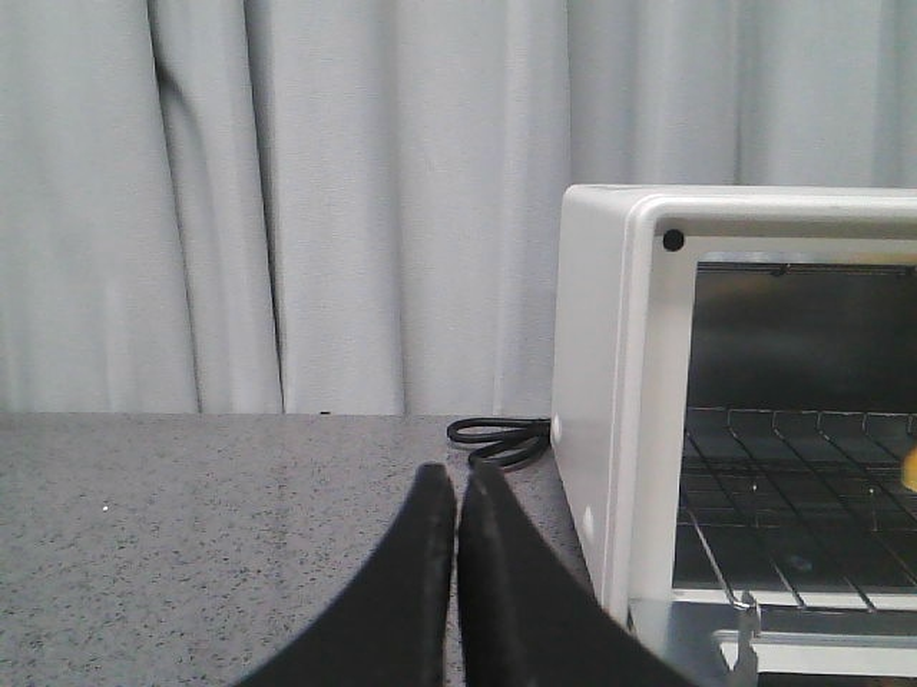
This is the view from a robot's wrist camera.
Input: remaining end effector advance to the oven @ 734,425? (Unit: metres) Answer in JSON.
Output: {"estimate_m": 0.275}
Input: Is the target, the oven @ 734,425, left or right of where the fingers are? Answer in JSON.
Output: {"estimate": "right"}
